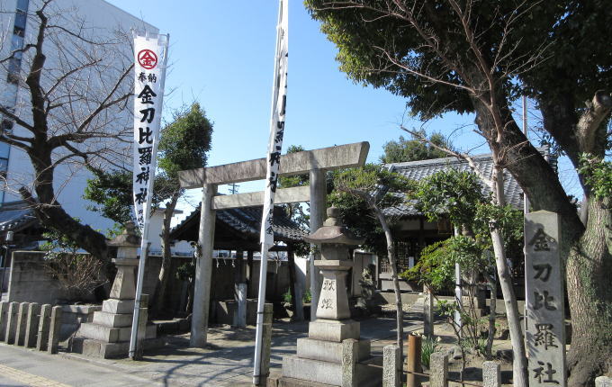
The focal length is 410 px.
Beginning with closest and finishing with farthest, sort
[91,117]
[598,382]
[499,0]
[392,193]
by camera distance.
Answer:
1. [598,382]
2. [499,0]
3. [91,117]
4. [392,193]

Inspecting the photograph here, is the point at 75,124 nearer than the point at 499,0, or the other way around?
the point at 499,0

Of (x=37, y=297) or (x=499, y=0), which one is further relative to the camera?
(x=37, y=297)

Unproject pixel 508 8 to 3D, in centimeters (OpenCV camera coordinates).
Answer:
(373, -340, 758)

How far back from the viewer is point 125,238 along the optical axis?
964cm

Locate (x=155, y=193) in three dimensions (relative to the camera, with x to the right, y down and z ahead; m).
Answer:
(-4.59, 0.01, 12.55)

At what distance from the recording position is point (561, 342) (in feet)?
15.7

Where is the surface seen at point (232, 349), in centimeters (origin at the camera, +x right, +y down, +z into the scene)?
(-177, 377, 996)

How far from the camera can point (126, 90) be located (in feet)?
40.4

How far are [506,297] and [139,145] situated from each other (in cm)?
759

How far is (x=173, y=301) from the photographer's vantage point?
593 inches

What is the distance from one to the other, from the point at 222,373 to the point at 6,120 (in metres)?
10.4

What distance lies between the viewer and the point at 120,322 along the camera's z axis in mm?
8977

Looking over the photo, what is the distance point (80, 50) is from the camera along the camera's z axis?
11352 millimetres

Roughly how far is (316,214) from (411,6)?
440cm

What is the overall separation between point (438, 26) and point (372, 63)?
5.47 ft

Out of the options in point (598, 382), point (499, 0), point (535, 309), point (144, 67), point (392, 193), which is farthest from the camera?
point (392, 193)

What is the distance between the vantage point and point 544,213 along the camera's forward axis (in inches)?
200

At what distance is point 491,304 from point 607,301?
208 cm

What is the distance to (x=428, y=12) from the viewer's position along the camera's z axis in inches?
305

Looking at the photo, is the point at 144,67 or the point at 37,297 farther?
the point at 37,297

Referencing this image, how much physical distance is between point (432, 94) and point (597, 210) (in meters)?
4.33

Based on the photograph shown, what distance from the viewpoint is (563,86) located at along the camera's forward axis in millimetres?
7566
